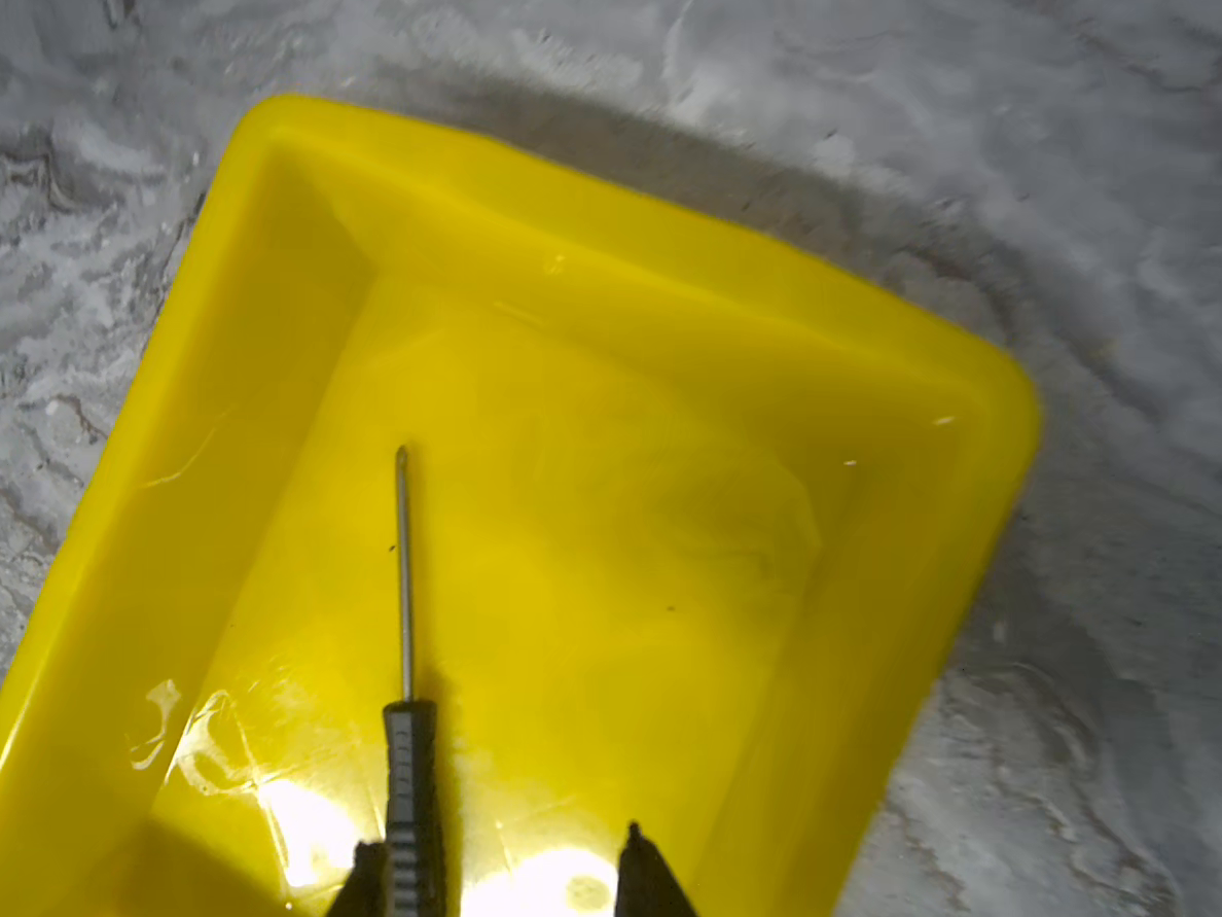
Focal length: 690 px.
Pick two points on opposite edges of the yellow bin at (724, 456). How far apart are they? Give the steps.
Actual span ≈ 18.3 cm
Edge pixels: (54, 567), (834, 898)
Span in pixels = √((834 - 54)² + (898 - 567)²) = 847 px
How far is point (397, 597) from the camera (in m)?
0.220
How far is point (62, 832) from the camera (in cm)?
18.7
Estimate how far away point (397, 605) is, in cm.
22.0
